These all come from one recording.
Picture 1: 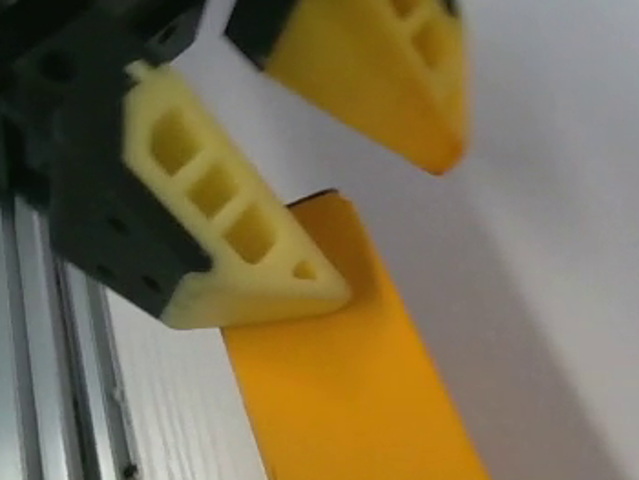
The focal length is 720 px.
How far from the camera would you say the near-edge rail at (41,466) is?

27.3 centimeters.

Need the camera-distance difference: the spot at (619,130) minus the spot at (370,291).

14.1 centimeters.

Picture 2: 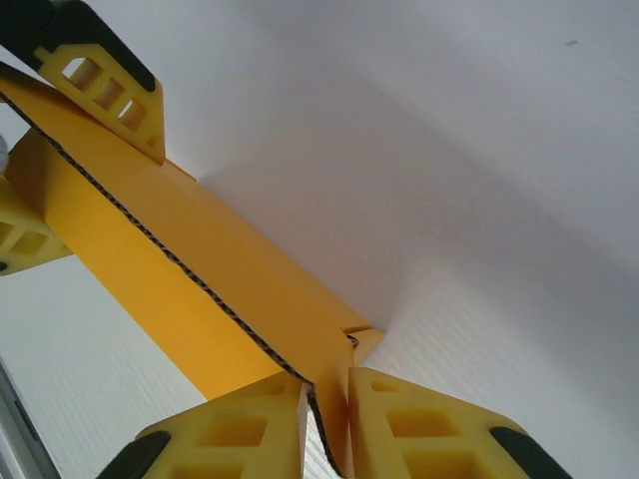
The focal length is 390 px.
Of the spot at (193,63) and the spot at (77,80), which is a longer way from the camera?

The spot at (193,63).

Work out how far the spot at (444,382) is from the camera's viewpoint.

19.0 centimeters.

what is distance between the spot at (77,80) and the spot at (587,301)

22.2 centimeters.

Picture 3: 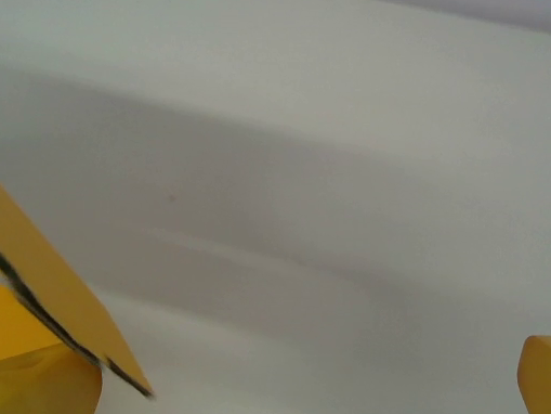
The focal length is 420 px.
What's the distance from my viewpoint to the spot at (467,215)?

29.0 centimeters.

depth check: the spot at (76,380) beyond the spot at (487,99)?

No.

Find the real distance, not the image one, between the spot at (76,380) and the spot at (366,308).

19.0 centimeters.

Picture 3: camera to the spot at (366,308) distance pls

25.2 centimeters.

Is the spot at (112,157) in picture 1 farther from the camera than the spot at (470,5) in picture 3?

No.

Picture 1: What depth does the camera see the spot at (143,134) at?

14.1 centimeters.

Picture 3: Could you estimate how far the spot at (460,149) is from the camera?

32.6 centimeters.

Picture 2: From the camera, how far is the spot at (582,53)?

19.5 centimeters.

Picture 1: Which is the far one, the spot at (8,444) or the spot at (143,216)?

The spot at (8,444).

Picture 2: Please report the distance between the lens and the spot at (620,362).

17.0 centimeters.

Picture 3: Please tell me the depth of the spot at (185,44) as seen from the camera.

39.1 centimeters.

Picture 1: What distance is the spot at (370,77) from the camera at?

17.8 centimeters.

